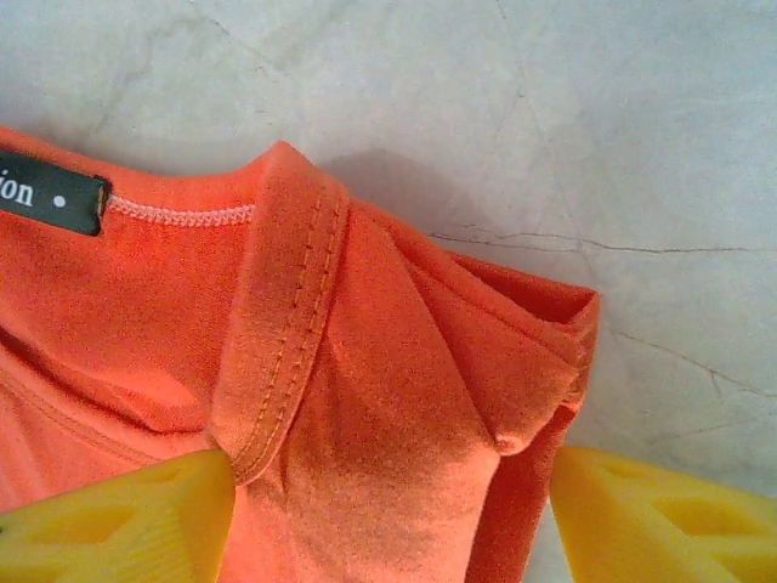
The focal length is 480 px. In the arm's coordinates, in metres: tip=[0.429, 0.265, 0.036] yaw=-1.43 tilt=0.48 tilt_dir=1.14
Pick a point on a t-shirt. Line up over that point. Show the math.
T-shirt: at (386, 383)
Spot straight below the gripper: (390, 473)
Offset right in the picture ≈ 0.000 m
Offset up in the picture ≈ 0.019 m
Picture right, in the arm's axes = (cos(yaw), sin(yaw)) = (cos(-1.43), sin(-1.43)) = (0.140, -0.990)
Picture up, in the arm's axes = (-sin(yaw), cos(yaw)) = (0.990, 0.140)
Move = offset right × picture right + offset up × picture up = 0.000 × (0.140, -0.990) + 0.019 × (0.990, 0.140) = (0.019, 0.003) m
Target = tip + move = (0.429, 0.265) + (0.019, 0.003) = (0.448, 0.268) m
Distance to move = √(0.019² + 0.003²) = 0.019 m
Lined up to begin with (within 0.02 m)? 0.019 < 0.02, so yes
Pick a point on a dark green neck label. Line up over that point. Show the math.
Dark green neck label: at (39, 191)
Spot straight below the gripper: (390, 473)
Offset right in the picture ≈ -0.103 m
Offset up in the picture ≈ 0.056 m
Picture right, in the arm's axes = (cos(yaw), sin(yaw)) = (cos(-1.43), sin(-1.43)) = (0.140, -0.990)
Picture up, in the arm's axes = (-sin(yaw), cos(yaw)) = (0.990, 0.140)
Move = offset right × picture right + offset up × picture up = -0.103 × (0.140, -0.990) + 0.056 × (0.990, 0.140) = (0.041, 0.110) m
Target = tip + move = (0.429, 0.265) + (0.041, 0.110) = (0.470, 0.375) m
Distance to move = √(0.041² + 0.110²) = 0.117 m
Lined up to begin with (within 0.02 m)? 0.117 ≥ 0.02, so no
